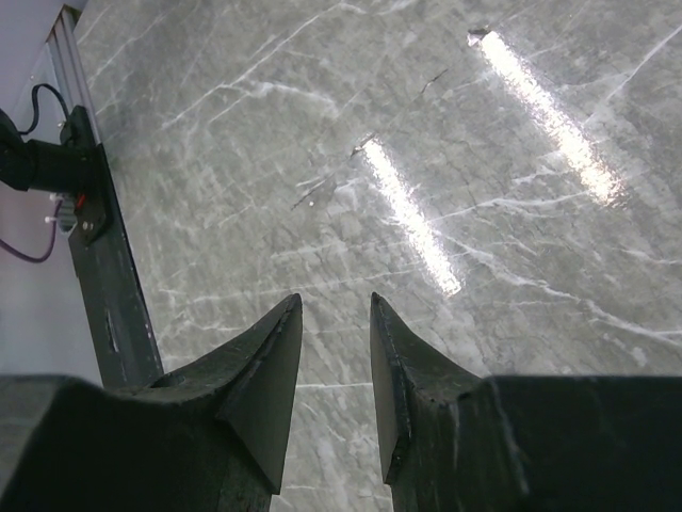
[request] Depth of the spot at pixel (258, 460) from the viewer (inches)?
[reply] about 3.4 inches
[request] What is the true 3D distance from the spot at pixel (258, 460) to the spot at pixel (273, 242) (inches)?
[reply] about 10.8 inches
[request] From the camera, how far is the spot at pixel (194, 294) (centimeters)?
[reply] about 41.4 centimeters
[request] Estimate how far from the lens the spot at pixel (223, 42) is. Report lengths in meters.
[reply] about 0.407 meters
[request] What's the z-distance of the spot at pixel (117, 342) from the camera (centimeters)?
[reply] about 48.7 centimeters
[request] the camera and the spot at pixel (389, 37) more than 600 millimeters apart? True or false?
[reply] false
